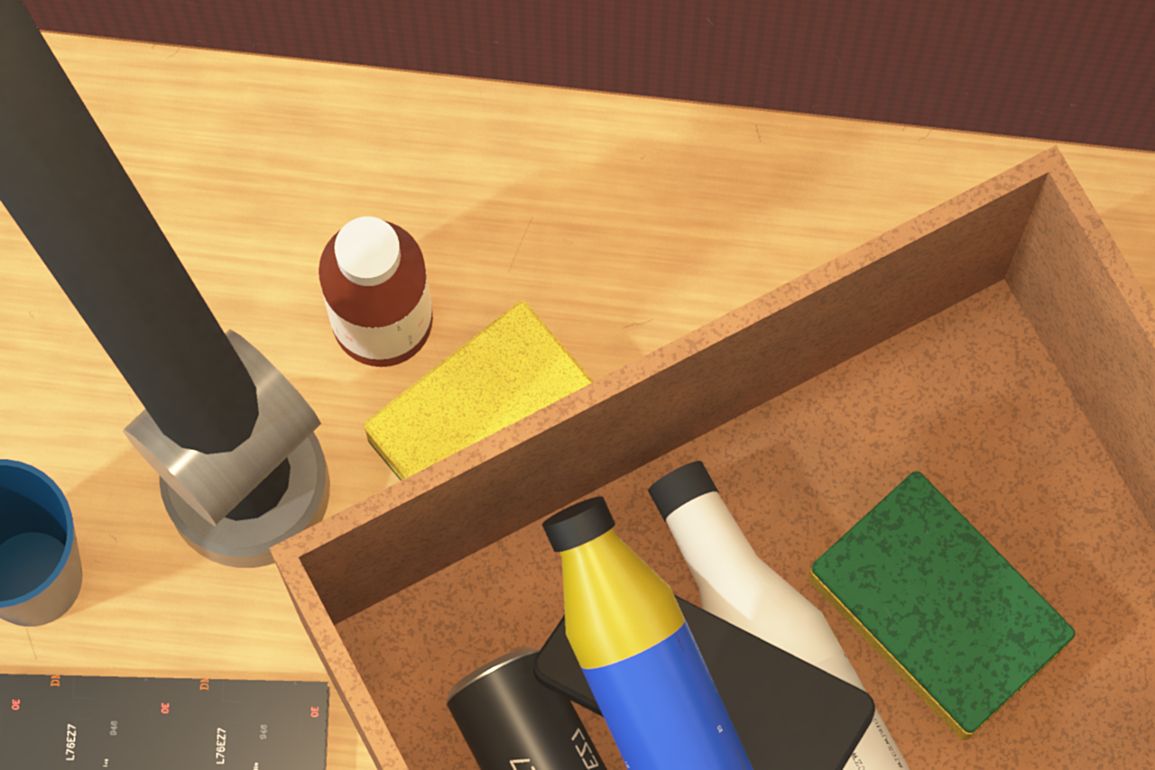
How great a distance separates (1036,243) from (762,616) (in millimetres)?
221

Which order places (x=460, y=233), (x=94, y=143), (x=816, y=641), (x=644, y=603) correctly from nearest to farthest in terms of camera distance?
(x=94, y=143)
(x=644, y=603)
(x=816, y=641)
(x=460, y=233)

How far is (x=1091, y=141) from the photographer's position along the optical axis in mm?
2191

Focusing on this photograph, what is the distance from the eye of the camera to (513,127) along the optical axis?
1.69m

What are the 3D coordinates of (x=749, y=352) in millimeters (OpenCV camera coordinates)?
(79, -15, 1537)

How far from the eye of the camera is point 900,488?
1610 mm

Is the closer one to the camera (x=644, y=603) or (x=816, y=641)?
(x=644, y=603)

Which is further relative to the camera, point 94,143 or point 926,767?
point 926,767

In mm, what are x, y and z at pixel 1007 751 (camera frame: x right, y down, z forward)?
(208, 177, 1605)

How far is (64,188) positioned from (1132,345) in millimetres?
516

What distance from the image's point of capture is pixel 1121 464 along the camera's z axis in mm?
1630

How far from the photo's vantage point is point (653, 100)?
1.70 m

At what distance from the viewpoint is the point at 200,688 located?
5.258 feet

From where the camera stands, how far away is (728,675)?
1.54m

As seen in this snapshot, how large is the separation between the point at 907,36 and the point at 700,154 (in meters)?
0.40

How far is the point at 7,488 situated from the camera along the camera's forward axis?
1.57 metres

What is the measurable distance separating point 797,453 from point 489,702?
0.21 metres
